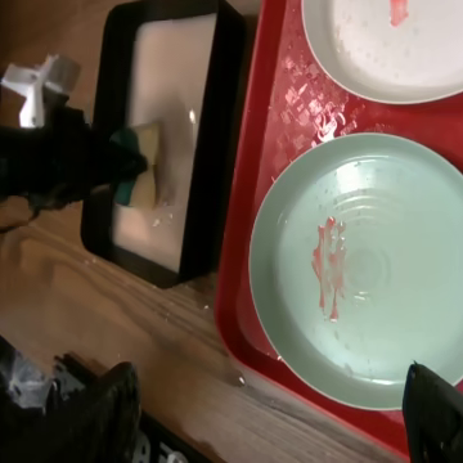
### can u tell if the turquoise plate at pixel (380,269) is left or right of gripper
right

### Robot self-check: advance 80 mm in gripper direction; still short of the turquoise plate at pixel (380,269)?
Yes

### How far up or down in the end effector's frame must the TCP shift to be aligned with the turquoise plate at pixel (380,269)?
74 mm down

